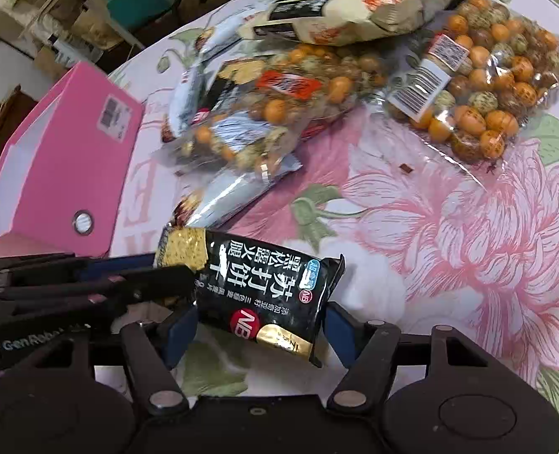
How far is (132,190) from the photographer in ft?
0.967

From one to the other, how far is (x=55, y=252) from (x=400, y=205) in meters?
0.283

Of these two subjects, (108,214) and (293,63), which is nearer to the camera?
(293,63)

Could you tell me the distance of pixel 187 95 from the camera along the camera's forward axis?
263 millimetres

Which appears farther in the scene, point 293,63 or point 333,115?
point 293,63

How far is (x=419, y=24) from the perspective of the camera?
0.155 metres

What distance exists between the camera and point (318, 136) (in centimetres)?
20.6

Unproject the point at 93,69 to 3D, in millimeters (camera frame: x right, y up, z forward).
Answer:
(-202, 179, 267)

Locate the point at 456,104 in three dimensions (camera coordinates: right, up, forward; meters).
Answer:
(0.104, 0.072, 0.150)

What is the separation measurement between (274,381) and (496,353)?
12.4 centimetres

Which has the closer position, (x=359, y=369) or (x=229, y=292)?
(x=359, y=369)

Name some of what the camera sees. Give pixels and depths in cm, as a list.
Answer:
- black cracker packet (261,288): 15.4 cm

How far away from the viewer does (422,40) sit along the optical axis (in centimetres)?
18.9

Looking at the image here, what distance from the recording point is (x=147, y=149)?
0.307 m

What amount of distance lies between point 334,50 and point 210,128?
0.108 meters

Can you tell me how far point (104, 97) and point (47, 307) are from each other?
277 mm

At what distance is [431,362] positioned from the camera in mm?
67

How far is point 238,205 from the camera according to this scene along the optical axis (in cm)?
20.0
